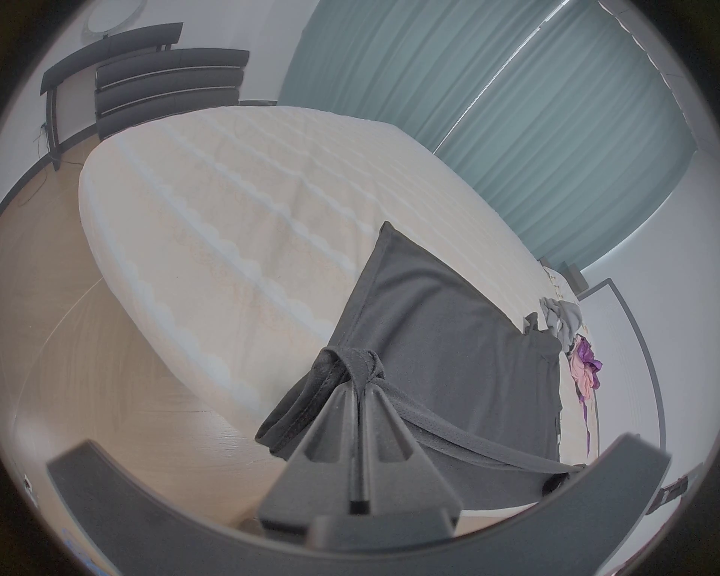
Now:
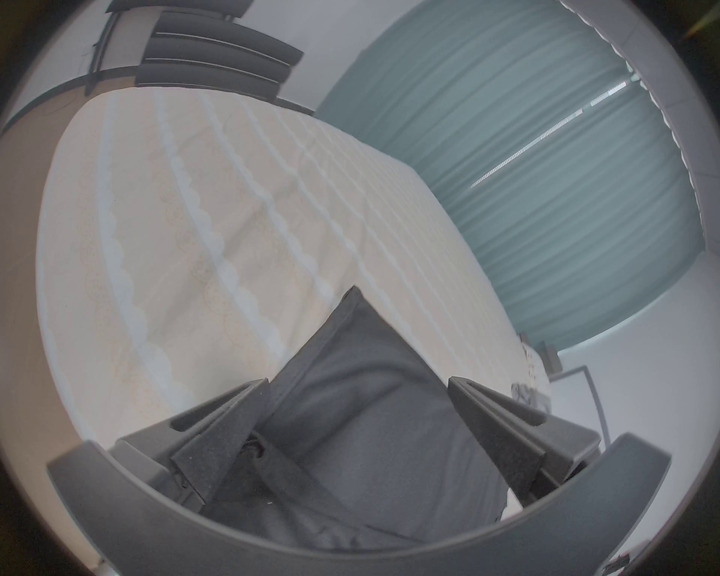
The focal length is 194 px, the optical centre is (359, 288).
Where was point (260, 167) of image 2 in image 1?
[282, 156]
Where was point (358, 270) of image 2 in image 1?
[382, 212]
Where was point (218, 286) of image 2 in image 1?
[297, 235]
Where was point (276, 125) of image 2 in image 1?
[271, 121]
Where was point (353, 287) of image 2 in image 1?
[385, 222]
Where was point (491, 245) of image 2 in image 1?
[488, 177]
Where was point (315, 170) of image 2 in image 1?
[319, 148]
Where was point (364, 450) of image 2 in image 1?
[430, 330]
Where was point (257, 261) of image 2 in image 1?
[314, 216]
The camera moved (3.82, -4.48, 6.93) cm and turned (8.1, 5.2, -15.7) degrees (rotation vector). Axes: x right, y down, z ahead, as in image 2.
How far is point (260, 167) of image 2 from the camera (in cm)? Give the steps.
Match in image 1: (282, 156)
Lens distortion: too large to triangulate
Depth ≈ 21.4 cm
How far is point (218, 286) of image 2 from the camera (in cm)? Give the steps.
Match in image 1: (297, 235)
Lens distortion: too large to triangulate
Depth ≈ 13.0 cm
